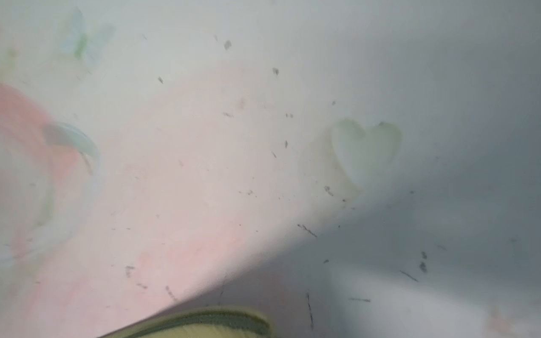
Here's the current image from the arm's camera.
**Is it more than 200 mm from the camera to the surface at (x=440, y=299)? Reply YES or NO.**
NO

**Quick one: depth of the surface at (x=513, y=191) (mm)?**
approximately 132 mm

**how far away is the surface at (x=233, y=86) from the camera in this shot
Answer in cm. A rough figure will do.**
approximately 17 cm

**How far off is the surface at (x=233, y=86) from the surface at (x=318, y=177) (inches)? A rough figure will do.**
approximately 3 in

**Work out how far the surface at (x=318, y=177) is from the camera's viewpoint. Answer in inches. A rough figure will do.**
approximately 6 in

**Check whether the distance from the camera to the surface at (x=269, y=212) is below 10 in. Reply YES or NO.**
YES

